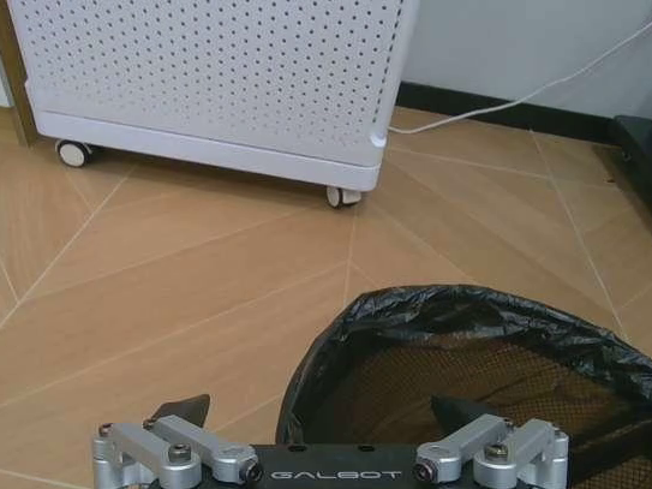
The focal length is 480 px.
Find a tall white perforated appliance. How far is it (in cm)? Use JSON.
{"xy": [269, 87], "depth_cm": 66.6}
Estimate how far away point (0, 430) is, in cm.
46.9
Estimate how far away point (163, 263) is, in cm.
67.0
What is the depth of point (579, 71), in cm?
105.3
